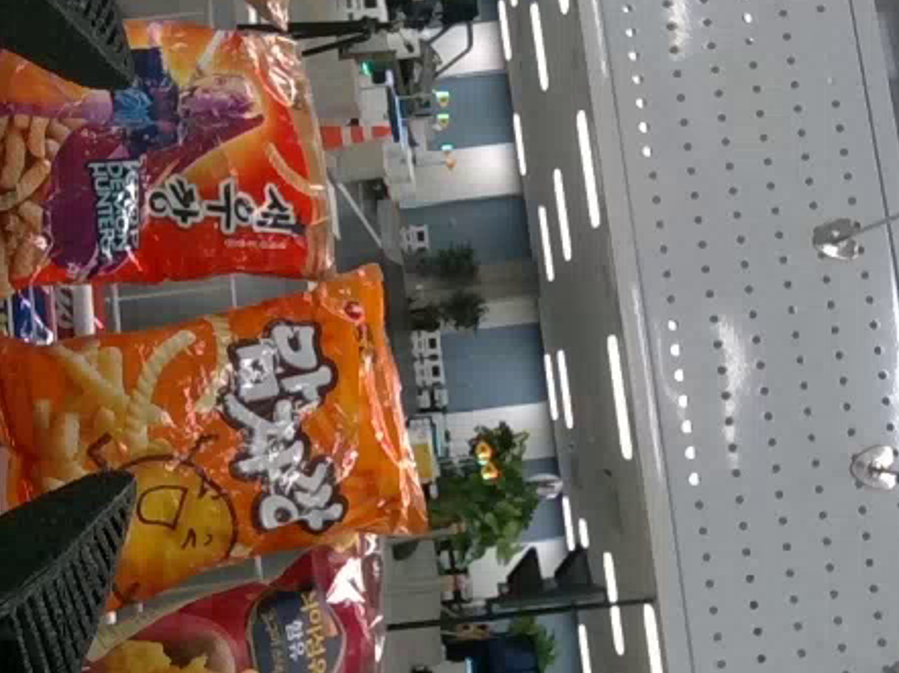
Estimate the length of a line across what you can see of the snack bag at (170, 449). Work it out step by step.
Physical size: about 21.2 cm
Edge pixels: (11, 480), (399, 405)
Size in the image = sqrt((399 - 11)^2 + (480 - 405)^2) = 395 px
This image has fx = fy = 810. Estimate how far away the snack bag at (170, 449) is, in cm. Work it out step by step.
Depth = focal length * physical size / size in the image = 810 * 21.2 / 395 = 43.5 cm
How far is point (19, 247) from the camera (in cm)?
40.3
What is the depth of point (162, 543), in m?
0.426
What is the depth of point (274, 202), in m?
0.486
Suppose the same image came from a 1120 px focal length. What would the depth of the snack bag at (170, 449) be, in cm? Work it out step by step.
Depth = focal length * physical size / size in the image = 1120 * 21.2 / 395 = 60.1 cm
